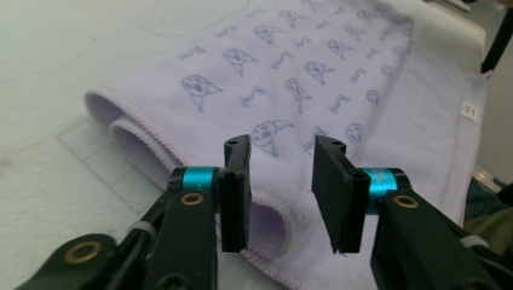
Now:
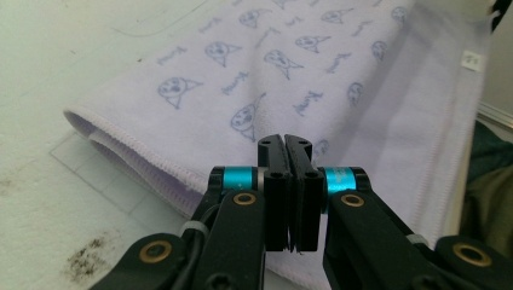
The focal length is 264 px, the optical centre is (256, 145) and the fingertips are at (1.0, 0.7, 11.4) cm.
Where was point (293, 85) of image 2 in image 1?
[306, 108]
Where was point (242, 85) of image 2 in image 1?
[259, 100]
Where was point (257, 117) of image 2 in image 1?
[276, 136]
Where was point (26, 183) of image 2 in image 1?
[27, 165]
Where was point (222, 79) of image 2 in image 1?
[240, 88]
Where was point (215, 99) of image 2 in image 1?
[235, 109]
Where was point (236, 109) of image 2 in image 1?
[255, 123]
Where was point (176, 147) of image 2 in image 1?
[198, 149]
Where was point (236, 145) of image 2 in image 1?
[258, 160]
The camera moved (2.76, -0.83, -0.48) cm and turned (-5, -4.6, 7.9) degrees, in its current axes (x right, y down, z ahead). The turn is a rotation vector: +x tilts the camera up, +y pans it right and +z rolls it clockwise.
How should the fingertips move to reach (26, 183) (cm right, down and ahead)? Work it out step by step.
Same point in image 1: (27, 165)
Lens distortion: small
Without the rotation = (27, 165) rotated by (5, 4.6, -7.9) degrees = (66, 169)
Parallax in x = 66 − 26 = 40 px
Pixels from centre = 66 − 256 = -190 px
Depth = (focal length × move right − pixels from centre × move ahead) / parallax = (264 × 2.76 − (-190) × (-0.48)) / 40 = (728.64 − 91.2) / 40 = 637.44 / 40 = 15.9 cm
Right of the camera ≈ -14.1 cm
Down from the camera ≈ 2.3 cm
Offset = (right, down, depth) − fingertips = (-14.1, 2.3, 15.9) − (1.0, 0.7, 11.4) = (-15.1, 1.6, 4.5) cm
Between the fingers? no
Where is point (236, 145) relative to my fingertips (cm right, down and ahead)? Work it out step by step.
Same point in image 1: (258, 160)
Lens distortion: small
Without the rotation = (258, 160) rotated by (5, 4.6, -7.9) degrees = (280, 135)
Parallax in x = 280 − 236 = 44 px
Pixels from centre = 280 − 256 = 24 px
Depth = (focal length × move right − pixels from centre × move ahead) / parallax = (264 × 2.76 − 24 × (-0.48)) / 44 = (728.64 − (-11.52)) / 44 = 740.16 / 44 = 16.8 cm
Right of the camera = (x − centre x) × depth / focal length = (236 − 256) × 16.8 / 264 = -1.3 cm
Down from the camera = (y − centre y) × depth / focal length = (145 − 145) × 16.8 / 264 = 0.0 cm
Offset = (right, down, depth) − fingertips = (-1.3, 0.0, 16.8) − (1.0, 0.7, 11.4) = (-2.3, -0.7, 5.4) cm
Between the fingers? no
